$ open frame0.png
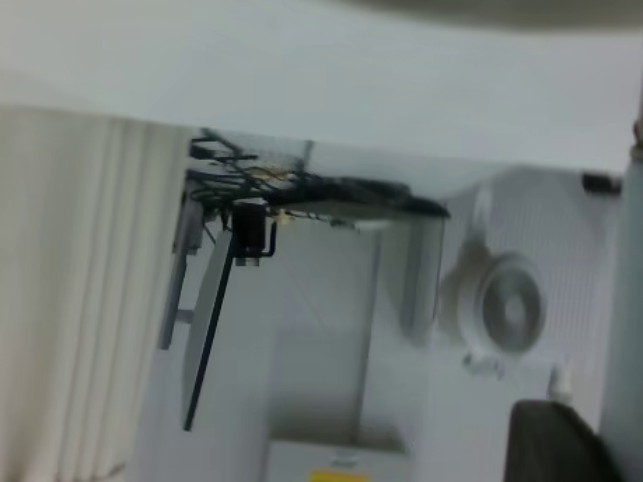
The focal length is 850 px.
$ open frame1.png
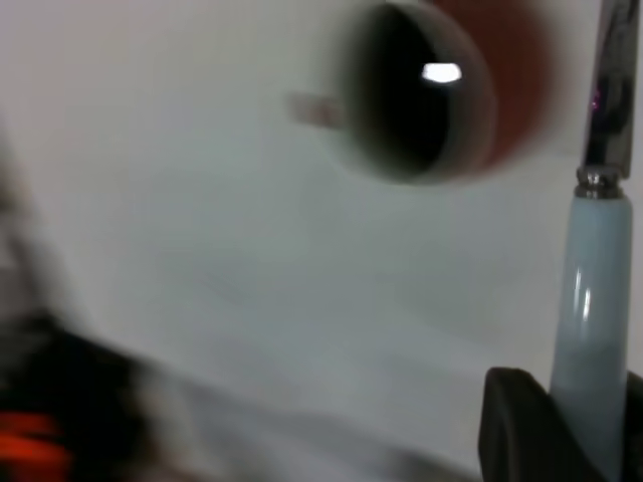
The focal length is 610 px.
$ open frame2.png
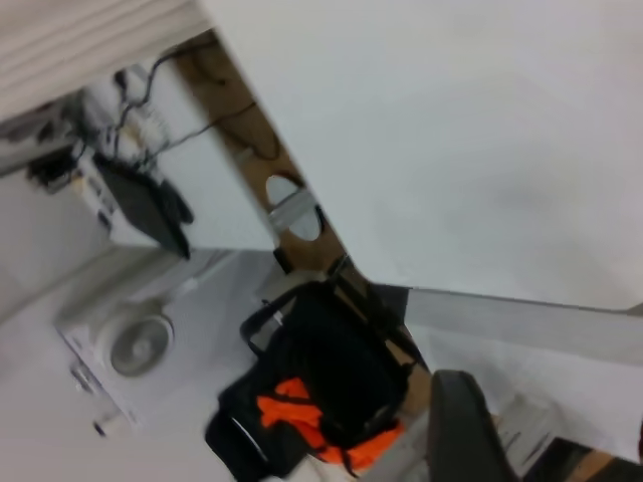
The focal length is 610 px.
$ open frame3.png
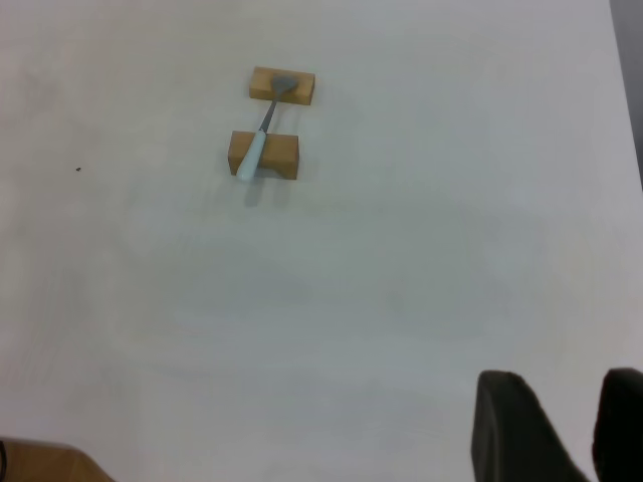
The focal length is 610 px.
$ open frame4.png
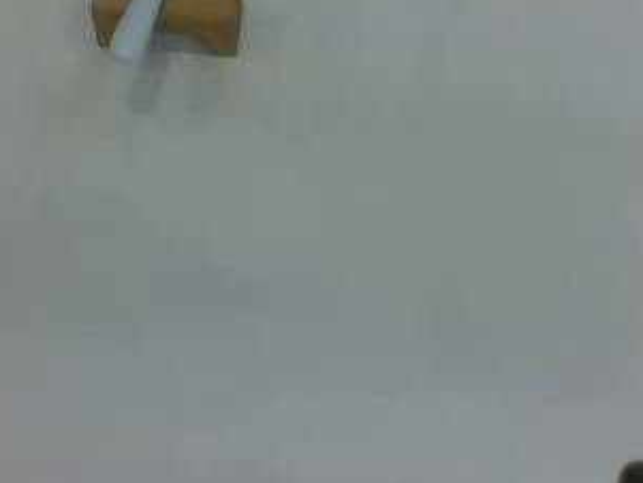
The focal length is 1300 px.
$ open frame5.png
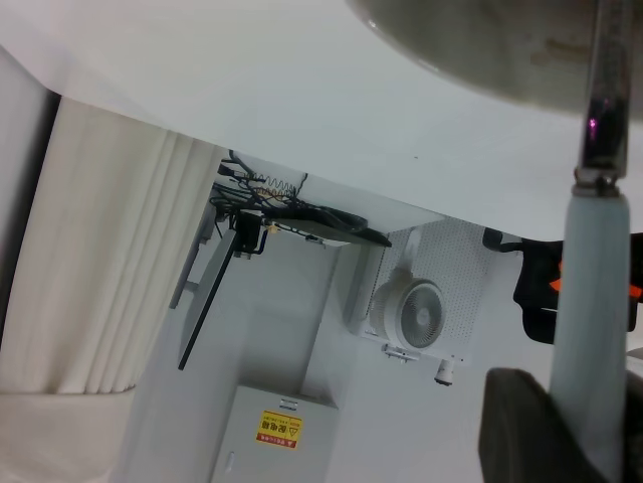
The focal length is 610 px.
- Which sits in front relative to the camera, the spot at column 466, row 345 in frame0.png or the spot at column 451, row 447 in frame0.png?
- That's the spot at column 466, row 345 in frame0.png.
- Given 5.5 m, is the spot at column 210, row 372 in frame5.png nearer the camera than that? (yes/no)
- Yes
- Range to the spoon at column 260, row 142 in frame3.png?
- 0.52 m, roughly.
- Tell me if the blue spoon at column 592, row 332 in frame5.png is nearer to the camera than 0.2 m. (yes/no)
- Yes
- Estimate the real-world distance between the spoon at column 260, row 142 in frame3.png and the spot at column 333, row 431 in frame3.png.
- 0.24 m
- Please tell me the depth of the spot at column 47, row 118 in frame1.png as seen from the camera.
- The spot at column 47, row 118 in frame1.png sits about 0.63 m away.
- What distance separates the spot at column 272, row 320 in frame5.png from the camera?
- Depth: 2.52 m.
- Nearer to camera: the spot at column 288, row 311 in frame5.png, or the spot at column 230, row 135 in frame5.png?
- The closer one is the spot at column 230, row 135 in frame5.png.
